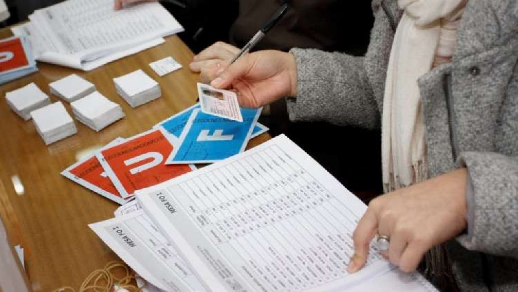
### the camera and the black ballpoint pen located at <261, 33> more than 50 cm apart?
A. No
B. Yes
B. Yes

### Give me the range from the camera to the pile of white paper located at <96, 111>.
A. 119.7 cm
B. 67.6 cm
A. 119.7 cm

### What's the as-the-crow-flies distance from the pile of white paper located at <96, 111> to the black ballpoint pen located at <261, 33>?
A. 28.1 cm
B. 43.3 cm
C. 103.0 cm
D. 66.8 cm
A. 28.1 cm

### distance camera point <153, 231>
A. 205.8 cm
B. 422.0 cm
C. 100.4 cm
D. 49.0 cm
C. 100.4 cm

